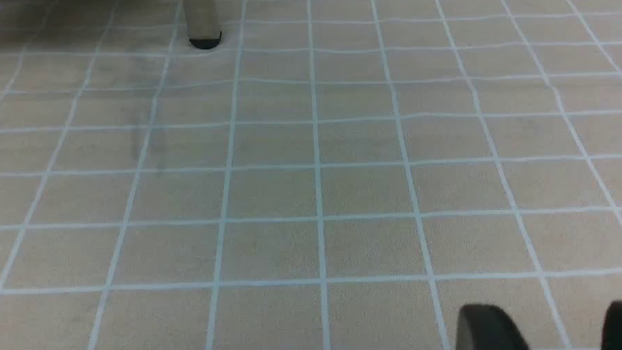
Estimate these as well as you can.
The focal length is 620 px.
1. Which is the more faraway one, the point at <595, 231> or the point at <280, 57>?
the point at <280, 57>
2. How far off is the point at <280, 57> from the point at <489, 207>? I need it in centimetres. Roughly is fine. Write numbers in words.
eighteen centimetres
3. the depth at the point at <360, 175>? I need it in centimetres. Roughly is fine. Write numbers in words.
thirty-four centimetres
